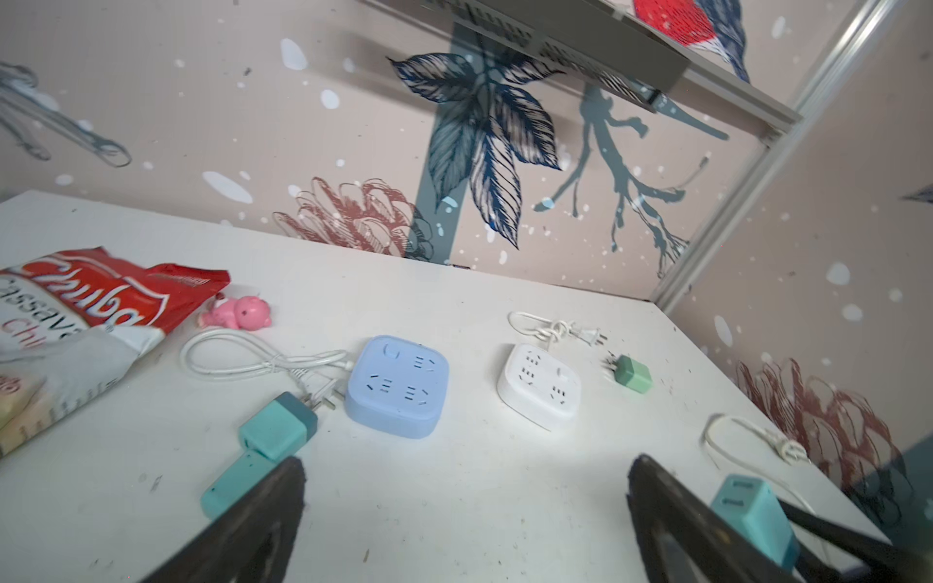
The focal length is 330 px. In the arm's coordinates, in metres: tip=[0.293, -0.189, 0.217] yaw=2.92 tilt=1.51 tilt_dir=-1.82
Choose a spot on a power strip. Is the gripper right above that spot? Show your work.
Power strip: pixel (539, 385)
Where the gripper would land: below the image
Gap right in the image: about 0.161 m
Gap up in the image: about 0.231 m
Image right, in the arm's axes = (cos(yaw), sin(yaw)) = (cos(2.92), sin(2.92)) = (-0.976, 0.220)
Image up, in the arm's axes = (-sin(yaw), cos(yaw)) = (-0.220, -0.976)
Move = gap right * image right + gap up * image up = 0.161 * (-0.976, 0.220) + 0.231 * (-0.220, -0.976) = (-0.208, -0.190) m
Goal = tip + move = (0.293, -0.189) + (-0.208, -0.190) = (0.085, -0.379) m
Length of the move = sqrt((-0.208)^2 + (-0.190)^2) = 0.282 m
Lined up (within 0.02 m)? 0.282 >= 0.02, so no
